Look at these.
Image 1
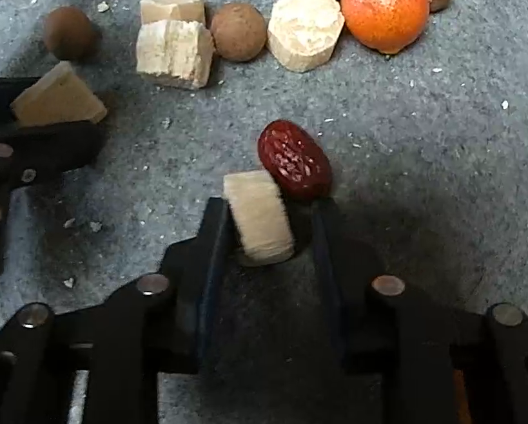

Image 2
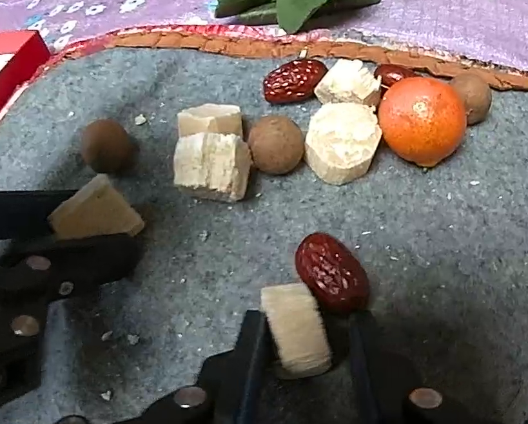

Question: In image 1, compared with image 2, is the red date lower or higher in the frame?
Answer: higher

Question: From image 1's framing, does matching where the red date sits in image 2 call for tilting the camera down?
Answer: no

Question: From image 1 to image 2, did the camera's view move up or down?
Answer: up

